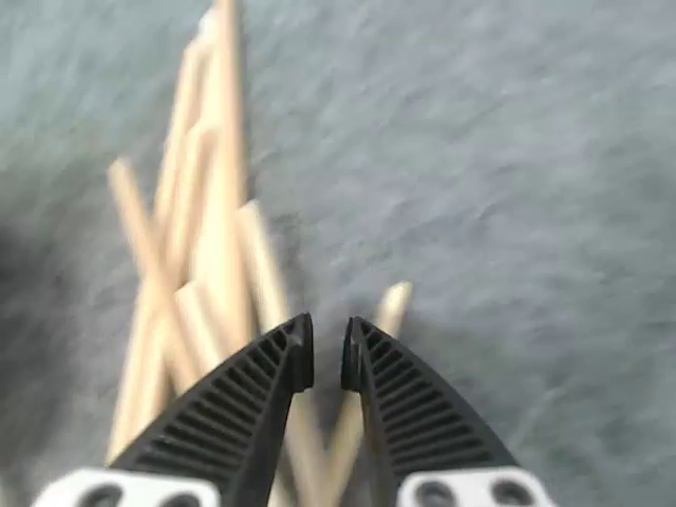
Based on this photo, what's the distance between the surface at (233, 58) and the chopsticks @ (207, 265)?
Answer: 8.0 cm
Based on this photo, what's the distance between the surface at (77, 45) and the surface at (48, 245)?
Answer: 8.1 cm
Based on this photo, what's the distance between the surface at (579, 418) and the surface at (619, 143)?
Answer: 8.6 cm
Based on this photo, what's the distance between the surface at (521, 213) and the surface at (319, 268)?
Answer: 6.4 cm
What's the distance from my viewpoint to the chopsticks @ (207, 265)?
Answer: 14.4 cm
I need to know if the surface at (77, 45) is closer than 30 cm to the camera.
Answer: yes
